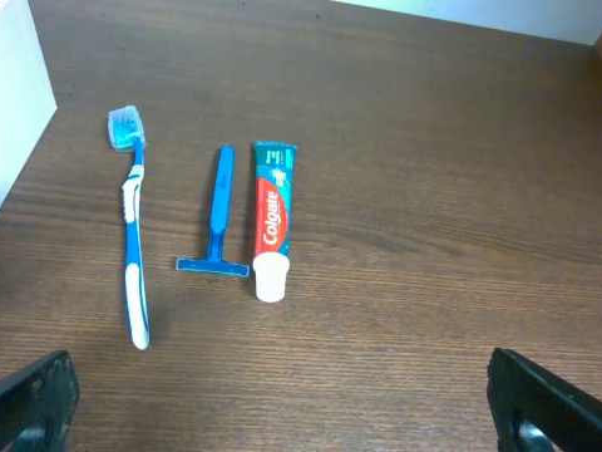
[request] how far do the fingers have to go forward to get to the blue razor at pixel [213, 264]
In inches, please. No need to be exact. Answer in a sentence.
[reply] In the gripper's forward direction, the gap from the tips to the blue razor at pixel [213, 264] measures 6 inches.
[request] Determine whether the gripper is lined up with the toothbrush at pixel [127, 131] to a tolerance of 2 inches. Write 1 for yes and 0 for no.
[reply] 0
[request] Would you say the blue razor at pixel [213, 264] is left or right of the gripper? Answer in a sentence.
[reply] To center on the blue razor at pixel [213, 264], the arm must translate left.
[request] How far does the camera sit from the toothbrush at pixel [127, 131]? In inches, please. No need to be exact. Answer in a sentence.
[reply] The toothbrush at pixel [127, 131] sits 12 inches from the camera.
